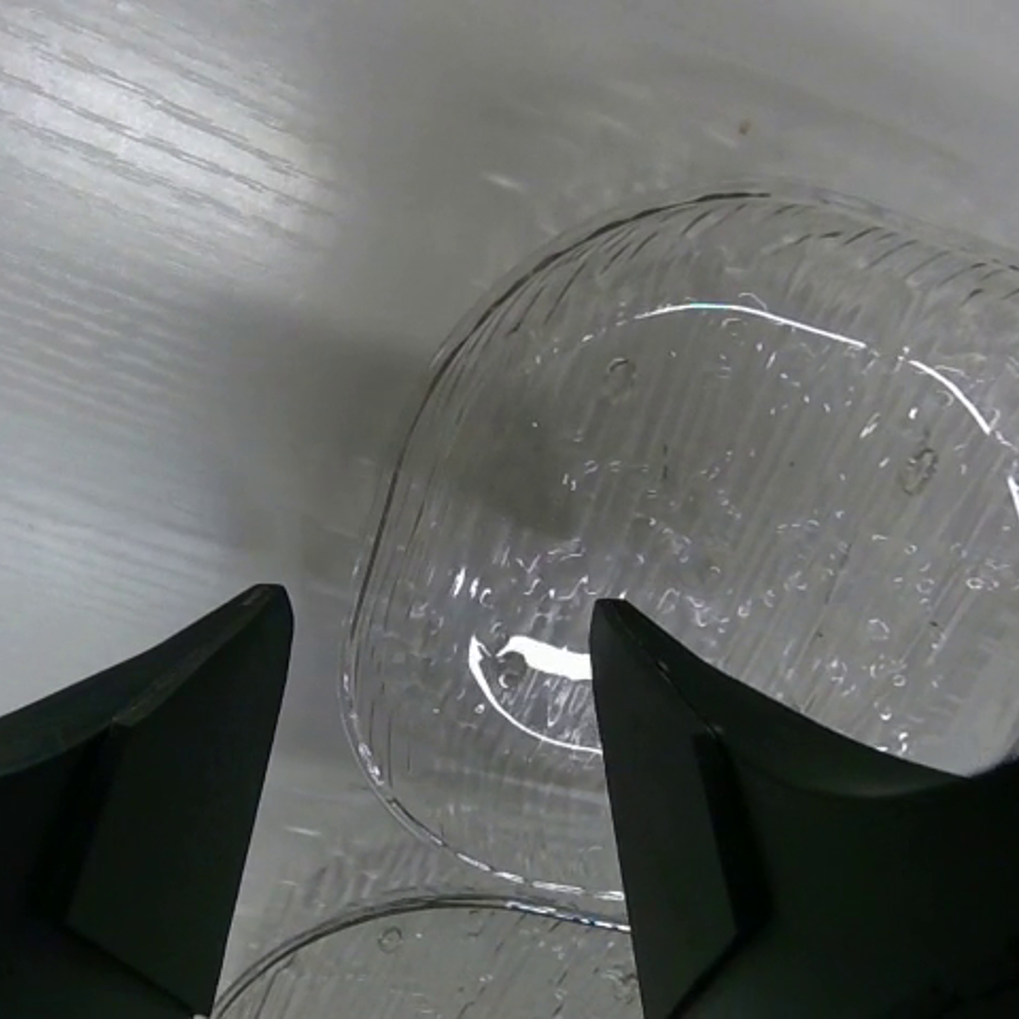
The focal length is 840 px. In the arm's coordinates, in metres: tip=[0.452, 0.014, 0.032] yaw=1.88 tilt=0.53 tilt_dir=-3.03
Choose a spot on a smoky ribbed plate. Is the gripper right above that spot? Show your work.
Smoky ribbed plate: at (801, 423)
Spot straight below the gripper: (429, 573)
Error right in the image: about 0.071 m
Error up in the image: about 0.029 m
Image right, in the arm's axes = (cos(yaw), sin(yaw)) = (cos(1.88), sin(1.88)) = (-0.304, 0.953)
Image up, in the arm's axes = (-sin(yaw), cos(yaw)) = (-0.953, -0.304)
Move = error right * image right + error up * image up = 0.071 * (-0.304, 0.953) + 0.029 * (-0.953, -0.304) = (-0.049, 0.059) m
New position = tip + move = (0.452, 0.014) + (-0.049, 0.059) = (0.403, 0.073) m
Distance to move = sqrt((-0.049)^2 + 0.059^2) = 0.077 m
Lined up (within 0.02 m)? 0.077 >= 0.02, so no
